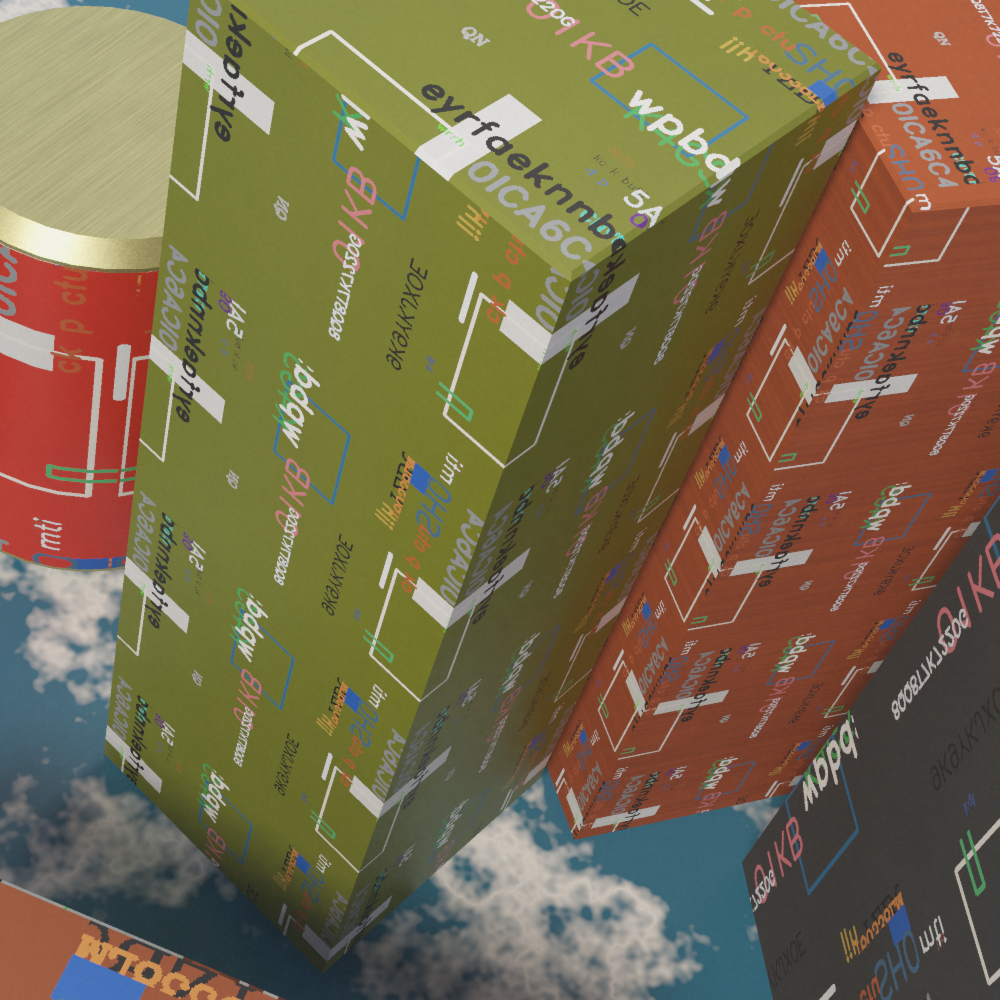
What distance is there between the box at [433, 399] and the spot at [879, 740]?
roughly 5.7 in
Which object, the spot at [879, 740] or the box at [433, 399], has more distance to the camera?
The spot at [879, 740] is the more distant one.
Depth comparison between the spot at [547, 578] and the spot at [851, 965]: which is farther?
Farther: the spot at [851, 965]
